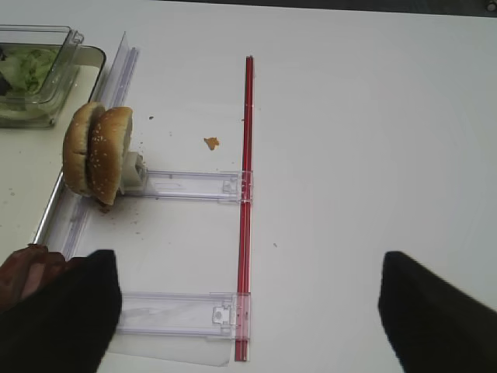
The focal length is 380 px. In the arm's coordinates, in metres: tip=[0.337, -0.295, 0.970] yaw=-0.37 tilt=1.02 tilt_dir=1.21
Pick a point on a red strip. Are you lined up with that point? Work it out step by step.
Red strip: pixel (244, 258)
Spot straight below the gripper: below the picture
Offset right in the picture: about -0.005 m
Offset up in the picture: about 0.106 m
Picture right, in the arm's axes = (cos(yaw), sin(yaw)) = (cos(-0.37), sin(-0.37)) = (0.932, -0.362)
Picture up, in the arm's axes = (-sin(yaw), cos(yaw)) = (0.362, 0.932)
Move = offset right * picture right + offset up * picture up = -0.005 * (0.932, -0.362) + 0.106 * (0.362, 0.932) = (0.034, 0.101) m
Goal = tip + move = (0.337, -0.295) + (0.034, 0.101) = (0.371, -0.194) m
Length of the move = sqrt(0.034^2 + 0.101^2) = 0.107 m
Lined up (within 0.02 m)? 0.107 >= 0.02, so no
